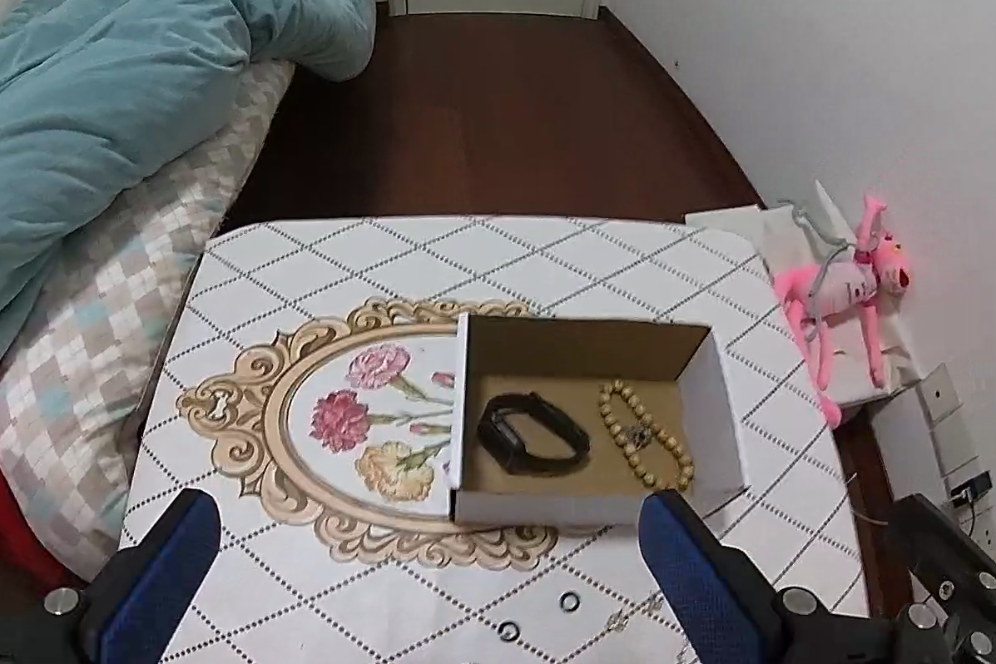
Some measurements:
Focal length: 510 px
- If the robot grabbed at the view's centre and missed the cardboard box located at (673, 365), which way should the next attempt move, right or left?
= right
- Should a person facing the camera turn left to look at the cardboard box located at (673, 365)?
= yes
